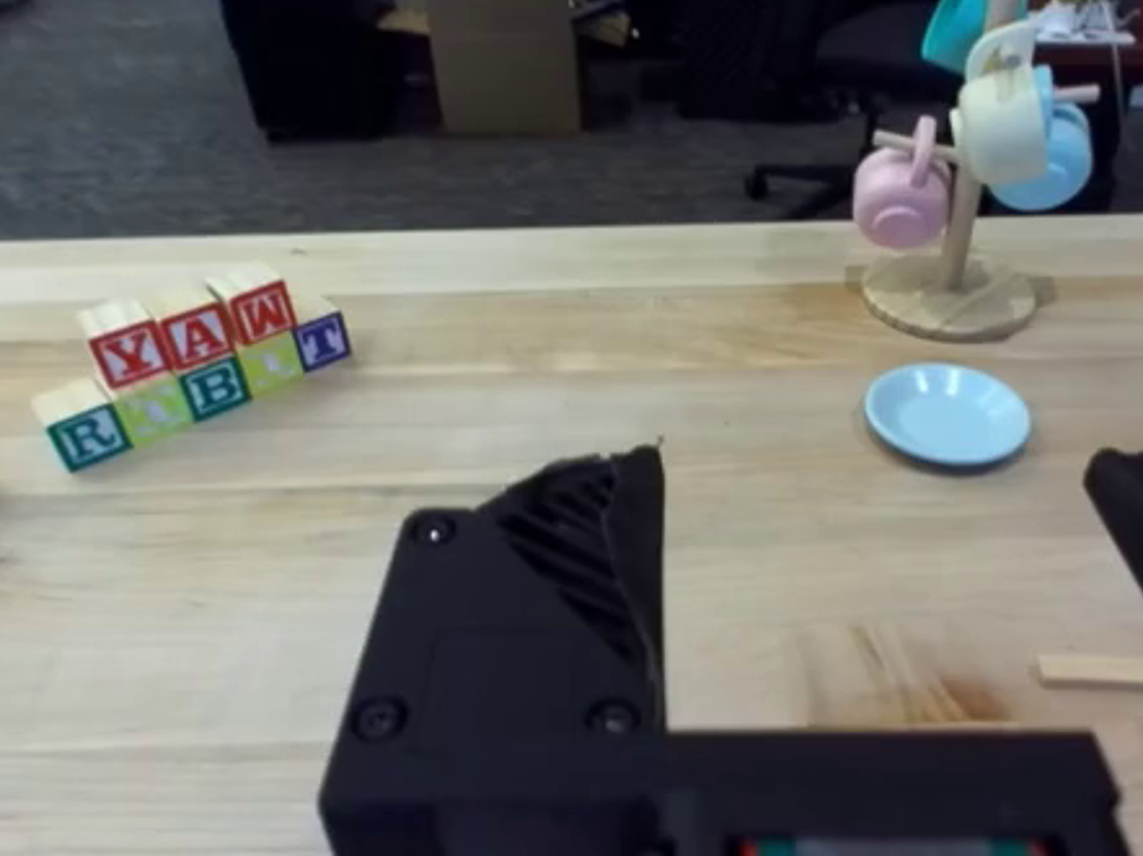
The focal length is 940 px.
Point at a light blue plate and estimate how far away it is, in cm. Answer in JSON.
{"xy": [945, 415], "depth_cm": 47.6}
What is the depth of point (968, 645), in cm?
36.5
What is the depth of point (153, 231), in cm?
265.3
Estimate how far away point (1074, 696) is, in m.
0.35
